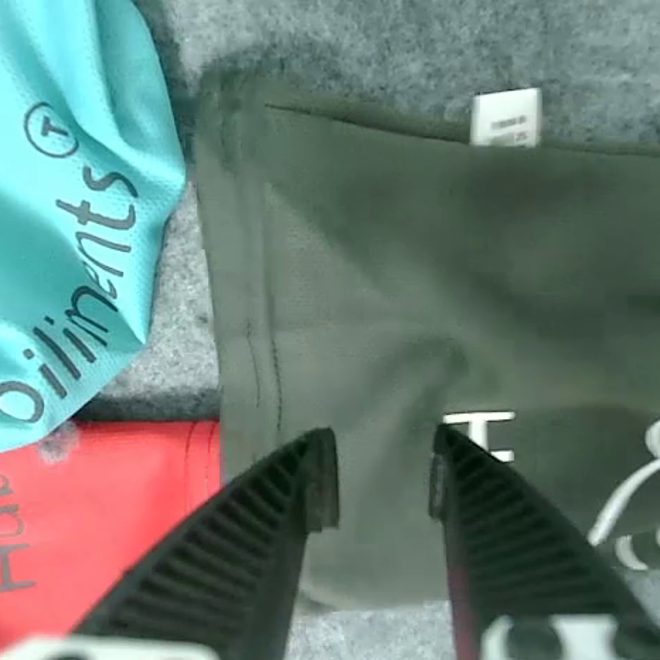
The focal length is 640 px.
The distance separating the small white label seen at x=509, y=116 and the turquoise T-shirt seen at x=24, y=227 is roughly 130 millimeters.
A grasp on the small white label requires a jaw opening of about 18 millimeters.
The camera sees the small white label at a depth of 174 millimeters.
